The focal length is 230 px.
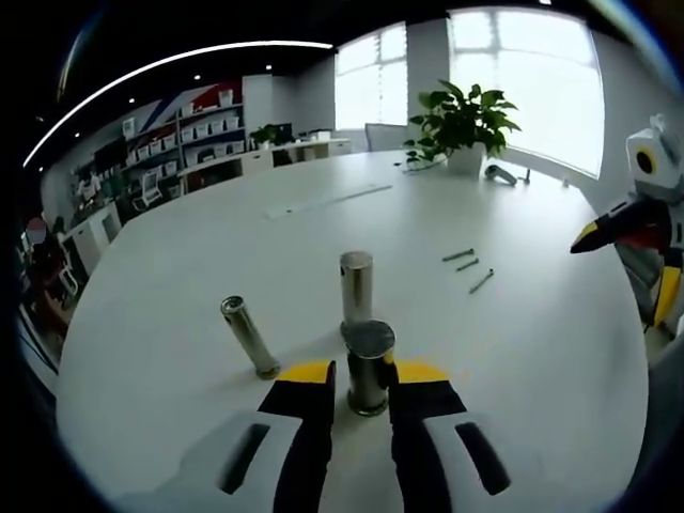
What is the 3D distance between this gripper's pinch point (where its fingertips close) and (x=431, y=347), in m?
0.061

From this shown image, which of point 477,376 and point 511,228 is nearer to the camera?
point 477,376

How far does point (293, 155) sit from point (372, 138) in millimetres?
2646

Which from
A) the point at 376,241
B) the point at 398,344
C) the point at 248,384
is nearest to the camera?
the point at 248,384

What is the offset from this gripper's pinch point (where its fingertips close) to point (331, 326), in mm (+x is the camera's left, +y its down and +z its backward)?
(23, -8, -55)

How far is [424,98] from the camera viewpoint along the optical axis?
656 millimetres

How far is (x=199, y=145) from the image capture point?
332.9cm

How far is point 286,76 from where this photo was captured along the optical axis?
3.773m

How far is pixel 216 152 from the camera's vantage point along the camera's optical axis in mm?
3621

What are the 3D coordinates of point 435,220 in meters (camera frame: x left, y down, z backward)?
(-0.123, -0.064, -0.338)

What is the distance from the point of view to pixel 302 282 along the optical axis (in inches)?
8.54

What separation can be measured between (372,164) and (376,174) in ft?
0.727

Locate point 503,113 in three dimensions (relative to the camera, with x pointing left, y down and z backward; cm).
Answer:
(-52.1, -52.6, -55.3)

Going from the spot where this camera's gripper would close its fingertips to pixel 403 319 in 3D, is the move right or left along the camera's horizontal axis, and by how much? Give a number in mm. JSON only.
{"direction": "right", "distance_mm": 33}

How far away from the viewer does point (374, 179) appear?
57.7 cm

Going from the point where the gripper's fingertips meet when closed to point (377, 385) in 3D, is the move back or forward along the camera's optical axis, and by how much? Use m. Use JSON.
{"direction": "back", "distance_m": 0.019}

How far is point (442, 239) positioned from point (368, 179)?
14.20 inches

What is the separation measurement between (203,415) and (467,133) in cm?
86.4

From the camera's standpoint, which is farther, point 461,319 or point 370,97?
point 370,97

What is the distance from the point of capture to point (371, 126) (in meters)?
1.430

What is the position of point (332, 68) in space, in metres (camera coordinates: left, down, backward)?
(0.452, -3.577, -3.072)

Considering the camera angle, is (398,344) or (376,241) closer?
(398,344)

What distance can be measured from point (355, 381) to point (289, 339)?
80 mm

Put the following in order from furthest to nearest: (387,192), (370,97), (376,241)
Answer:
(370,97) > (387,192) > (376,241)

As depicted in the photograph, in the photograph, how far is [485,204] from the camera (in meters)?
0.421

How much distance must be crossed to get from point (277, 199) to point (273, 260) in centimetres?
25.7

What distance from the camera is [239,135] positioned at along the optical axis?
3.779 metres
